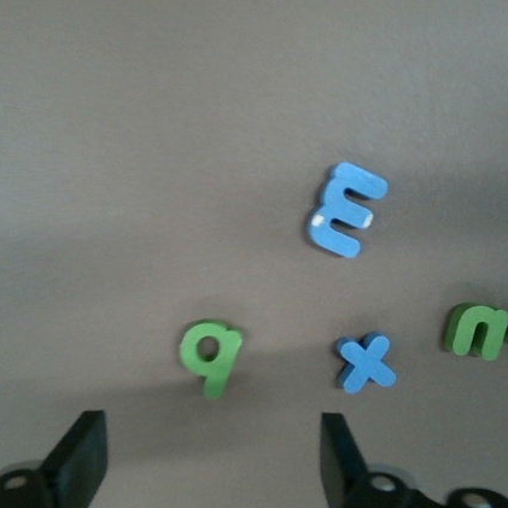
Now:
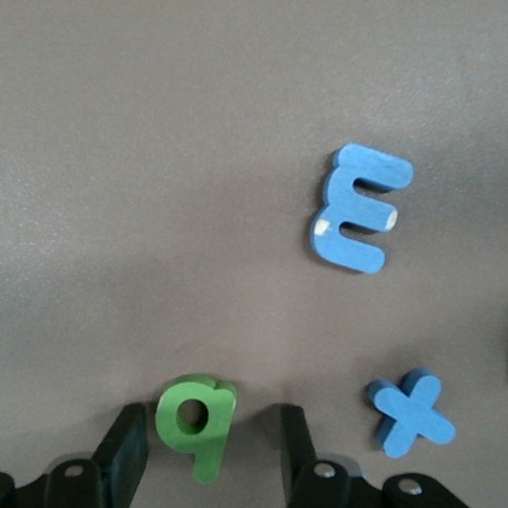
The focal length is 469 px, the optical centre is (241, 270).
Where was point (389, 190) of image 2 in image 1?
[368, 198]
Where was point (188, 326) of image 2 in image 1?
[211, 283]
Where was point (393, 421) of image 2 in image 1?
[353, 367]
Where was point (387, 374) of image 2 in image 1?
[352, 333]
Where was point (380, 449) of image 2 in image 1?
[341, 387]
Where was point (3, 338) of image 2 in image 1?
[70, 278]
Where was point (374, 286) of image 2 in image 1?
[350, 267]
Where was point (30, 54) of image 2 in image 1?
[116, 67]
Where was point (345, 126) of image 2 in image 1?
[342, 148]
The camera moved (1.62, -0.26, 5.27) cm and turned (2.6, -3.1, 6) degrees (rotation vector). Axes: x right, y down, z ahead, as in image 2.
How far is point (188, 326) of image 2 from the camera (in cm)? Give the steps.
Match in image 1: (211, 283)
Lens distortion: small
With the camera's turn undone = (211, 283) rotated by (-2.6, 3.1, -6) degrees = (239, 306)
Parallax in x = 239 - 188 = 51 px
Pixels from centre = 239 - 241 = -2 px
Depth = (focal length * move right - pixels from centre * move ahead) / parallax = (469 * 1.62 - (-2) * 5.27) / 51 = (759.78 - (-10.54)) / 51 = 770.32 / 51 = 15.1 cm
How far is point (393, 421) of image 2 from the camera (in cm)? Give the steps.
Match in image 1: (353, 367)
Lens distortion: small
With the camera's turn undone = (353, 367) rotated by (-2.6, 3.1, -6) degrees = (392, 377)
Parallax in y = 377 - 421 = -44 px
Pixels from centre = 377 - 270 = 107 px
Depth = (focal length * move down - pixels from centre * move ahead) / parallax = (469 * (-0.26) - 107 * 5.27) / (-44) = (-121.94 - 563.89) / (-44) = -685.83 / (-44) = 15.6 cm
